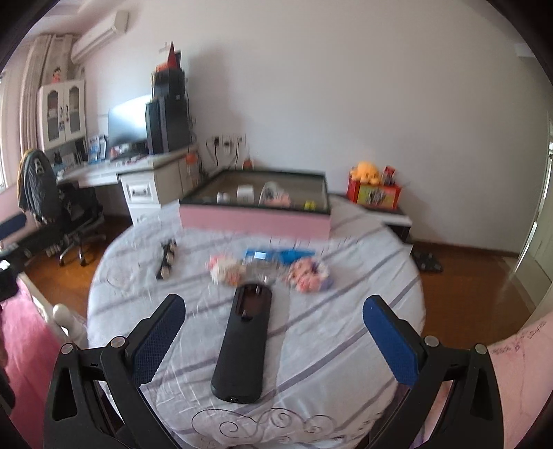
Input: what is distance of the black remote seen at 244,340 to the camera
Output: around 18.9 cm
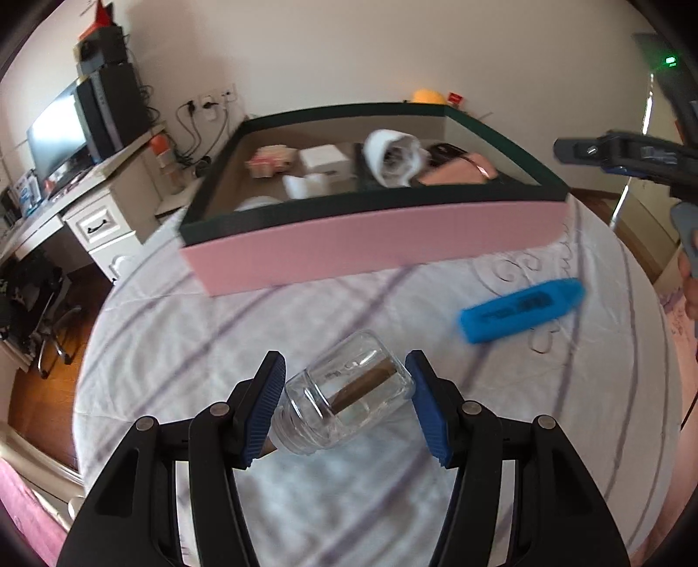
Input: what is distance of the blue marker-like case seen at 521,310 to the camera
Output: around 13.1 cm
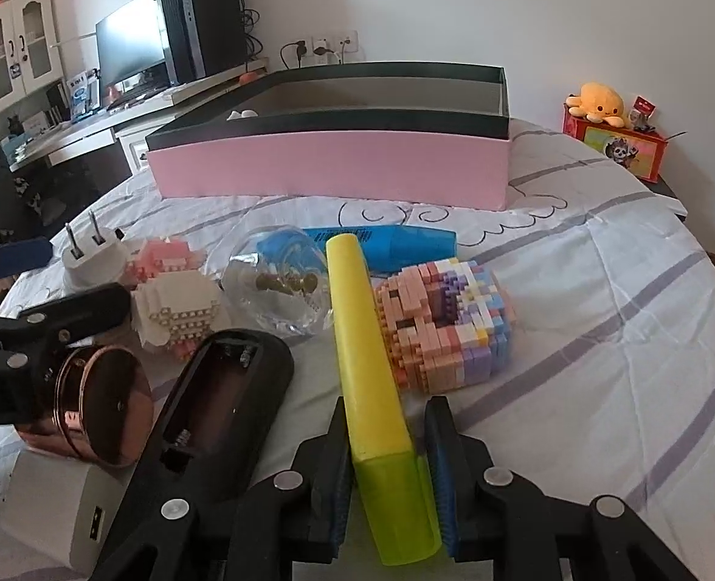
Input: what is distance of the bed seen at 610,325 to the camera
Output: around 13.2 cm
